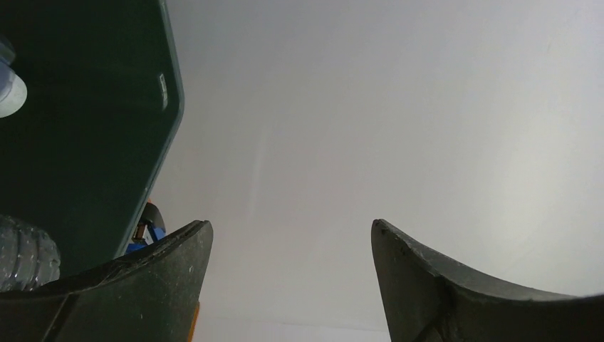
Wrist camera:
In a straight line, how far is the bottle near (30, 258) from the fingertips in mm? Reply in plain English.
Roughly 117 millimeters.
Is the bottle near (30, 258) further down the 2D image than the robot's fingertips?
Yes.
